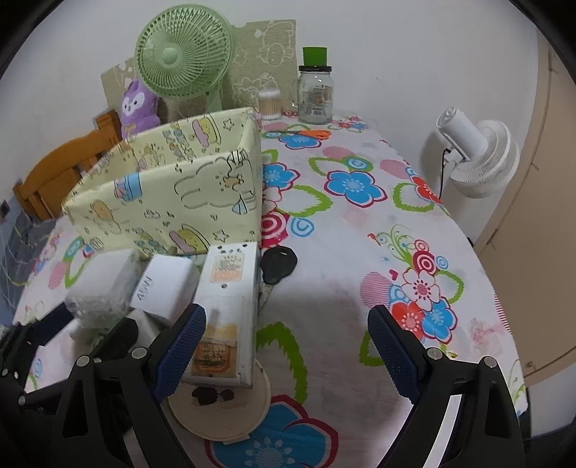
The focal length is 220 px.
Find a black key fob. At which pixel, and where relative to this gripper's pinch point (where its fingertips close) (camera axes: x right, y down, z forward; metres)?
(279,264), offset (-0.007, -0.021, 0.063)

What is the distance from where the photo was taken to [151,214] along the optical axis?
0.156 m

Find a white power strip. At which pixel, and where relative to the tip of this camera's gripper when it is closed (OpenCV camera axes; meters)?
(227, 310), offset (-0.040, 0.005, 0.010)

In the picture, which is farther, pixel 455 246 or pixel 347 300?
pixel 455 246

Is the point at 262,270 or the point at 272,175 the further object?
the point at 272,175

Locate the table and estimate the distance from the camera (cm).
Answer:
[360, 288], 17.4 cm

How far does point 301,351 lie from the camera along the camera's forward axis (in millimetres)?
144

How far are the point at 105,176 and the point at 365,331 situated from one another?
1.057 ft

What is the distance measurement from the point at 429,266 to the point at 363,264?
0.070 metres

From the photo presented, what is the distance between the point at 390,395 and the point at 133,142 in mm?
399

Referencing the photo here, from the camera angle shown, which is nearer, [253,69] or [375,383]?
[375,383]

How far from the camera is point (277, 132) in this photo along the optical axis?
1.364ft

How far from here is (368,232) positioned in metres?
0.215

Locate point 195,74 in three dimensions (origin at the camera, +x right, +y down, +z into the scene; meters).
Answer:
(-0.165, -0.314, 0.288)

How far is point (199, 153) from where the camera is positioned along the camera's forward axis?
27.0 centimetres

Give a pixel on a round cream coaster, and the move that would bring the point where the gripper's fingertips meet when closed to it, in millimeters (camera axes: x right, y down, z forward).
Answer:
(223, 410), offset (-41, 68, -20)

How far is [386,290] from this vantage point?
171mm

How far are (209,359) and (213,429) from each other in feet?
0.170

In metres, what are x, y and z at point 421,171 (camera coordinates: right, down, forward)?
(0.512, -0.283, 0.689)

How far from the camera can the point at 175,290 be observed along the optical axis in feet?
0.508

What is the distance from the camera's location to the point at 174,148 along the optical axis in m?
0.260
